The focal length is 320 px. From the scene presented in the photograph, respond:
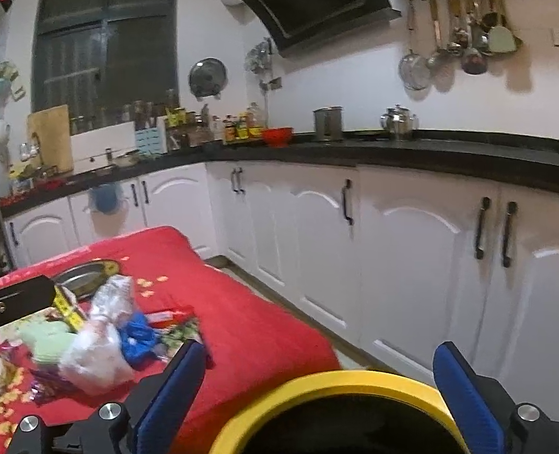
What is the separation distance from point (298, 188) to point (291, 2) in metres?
1.13

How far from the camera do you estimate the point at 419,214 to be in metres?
0.67

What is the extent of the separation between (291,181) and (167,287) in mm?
702

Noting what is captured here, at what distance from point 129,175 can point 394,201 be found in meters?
1.44

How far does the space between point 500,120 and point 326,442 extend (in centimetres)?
111.8

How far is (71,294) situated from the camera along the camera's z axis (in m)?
0.38

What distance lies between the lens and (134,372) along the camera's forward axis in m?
0.28

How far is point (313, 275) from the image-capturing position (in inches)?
44.30

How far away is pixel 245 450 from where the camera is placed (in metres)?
0.26

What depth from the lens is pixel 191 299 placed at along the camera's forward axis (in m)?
0.44

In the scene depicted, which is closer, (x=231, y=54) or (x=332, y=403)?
(x=332, y=403)

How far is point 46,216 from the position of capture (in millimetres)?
1399

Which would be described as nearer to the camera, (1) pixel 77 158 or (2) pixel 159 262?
(2) pixel 159 262

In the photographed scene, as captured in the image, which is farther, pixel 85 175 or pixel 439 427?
pixel 85 175

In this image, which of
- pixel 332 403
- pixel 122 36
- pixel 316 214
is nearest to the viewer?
pixel 332 403

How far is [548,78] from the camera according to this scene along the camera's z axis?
67.3cm

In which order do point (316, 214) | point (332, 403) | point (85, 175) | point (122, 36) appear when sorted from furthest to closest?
point (122, 36) → point (85, 175) → point (316, 214) → point (332, 403)

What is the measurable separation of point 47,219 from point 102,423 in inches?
71.38

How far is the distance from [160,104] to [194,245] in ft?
3.68

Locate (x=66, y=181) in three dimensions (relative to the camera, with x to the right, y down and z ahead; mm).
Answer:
(-1214, -285, 1518)

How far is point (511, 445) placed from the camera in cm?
4.9

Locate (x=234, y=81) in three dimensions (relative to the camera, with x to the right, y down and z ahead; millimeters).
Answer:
(-374, -1150, 2330)

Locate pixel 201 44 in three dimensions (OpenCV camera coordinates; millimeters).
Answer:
(-645, -1435, 2168)
